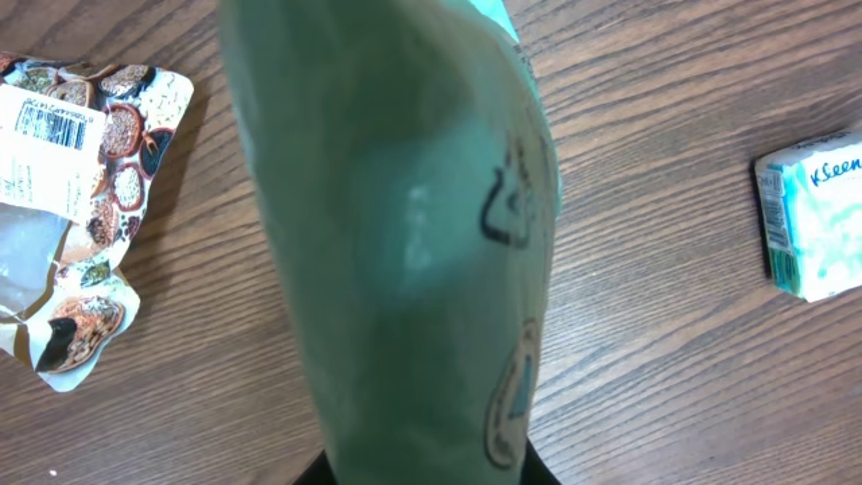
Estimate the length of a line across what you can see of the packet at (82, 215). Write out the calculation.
True size ≈ 13.8 cm
Opposite edges: (66, 390), (97, 66)
Size in pixels = √((97 − 66)² + (390 − 66)²) = 325 px
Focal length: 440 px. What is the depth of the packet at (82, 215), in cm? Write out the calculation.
Depth = focal length × true size / size in pixels = 440 × 13.8 / 325 = 18.7 cm
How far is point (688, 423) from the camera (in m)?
0.273
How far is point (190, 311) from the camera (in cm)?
23.8
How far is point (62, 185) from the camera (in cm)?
17.9
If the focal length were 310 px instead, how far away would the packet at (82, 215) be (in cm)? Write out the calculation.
Depth = focal length × true size / size in pixels = 310 × 13.8 / 325 = 13.2 cm
